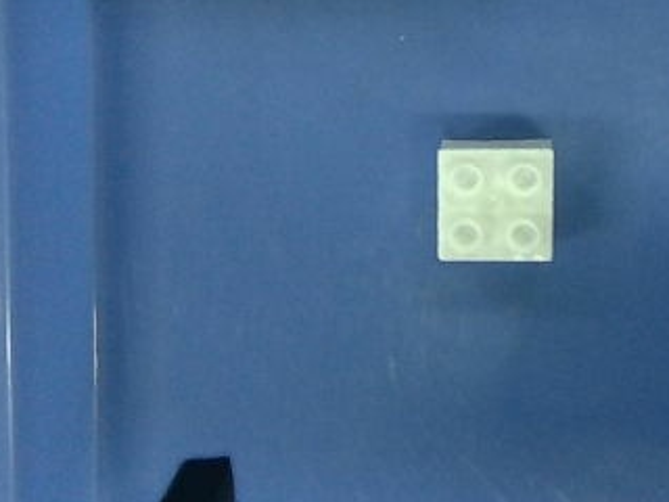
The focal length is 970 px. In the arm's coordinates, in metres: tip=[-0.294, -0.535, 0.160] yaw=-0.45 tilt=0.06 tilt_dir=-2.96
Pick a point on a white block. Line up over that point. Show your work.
White block: at (498, 185)
Going straight down, the gripper lands at: (520, 243)
Offset right in the image ≈ -0.006 m
Offset up in the image ≈ 0.018 m
Image right, in the arm's axes = (cos(yaw), sin(yaw)) = (cos(-0.45), sin(-0.45)) = (0.900, -0.435)
Image up, in the arm's axes = (-sin(yaw), cos(yaw)) = (0.435, 0.900)
Move = offset right · image right + offset up · image up = -0.006 · (0.900, -0.435) + 0.018 · (0.435, 0.900) = (0.002, 0.019) m
Goal = tip + move = (-0.294, -0.535) + (0.002, 0.019) = (-0.292, -0.516) m
Length of the move = √(0.002² + 0.019²) = 0.019 m
Lined up before moving (within 0.02 m)? 0.019 < 0.02, so yes
